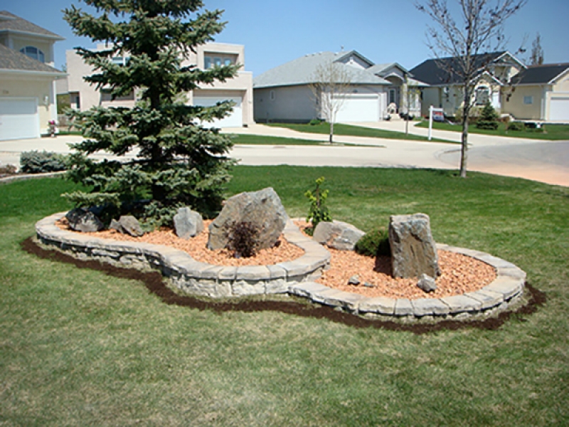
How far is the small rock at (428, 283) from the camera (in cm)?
599.2
